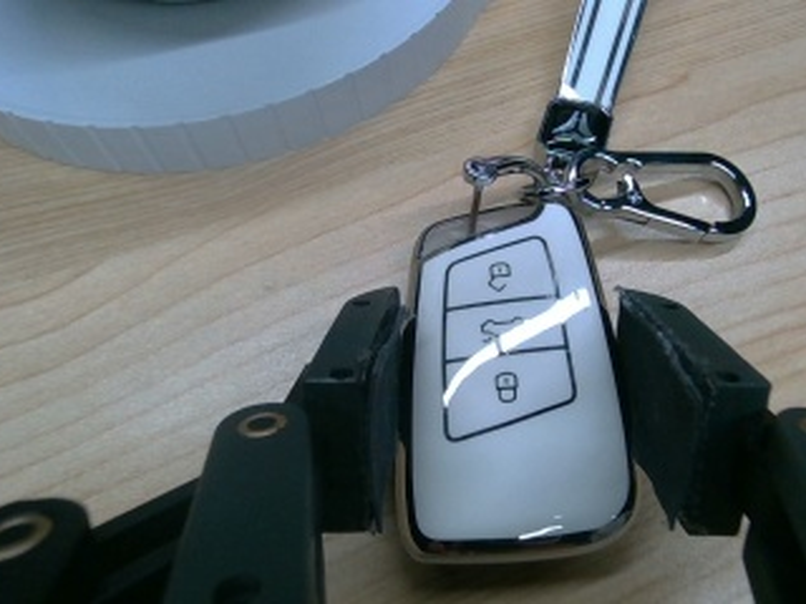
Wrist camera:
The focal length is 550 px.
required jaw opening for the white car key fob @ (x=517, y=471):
3.2 cm
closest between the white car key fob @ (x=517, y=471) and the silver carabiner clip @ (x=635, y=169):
the white car key fob
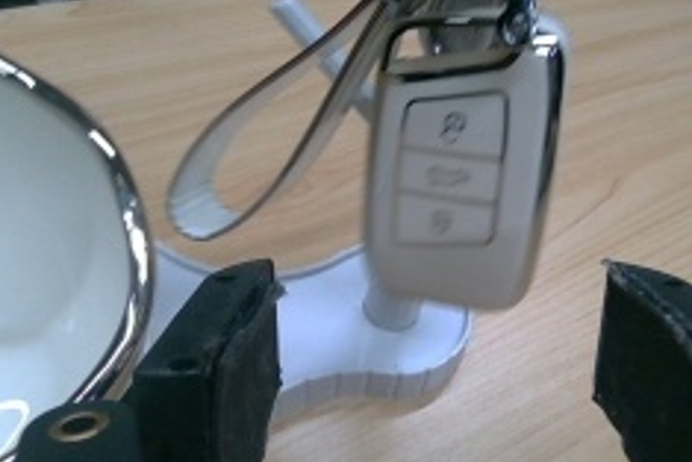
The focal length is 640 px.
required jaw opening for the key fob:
3.8 cm
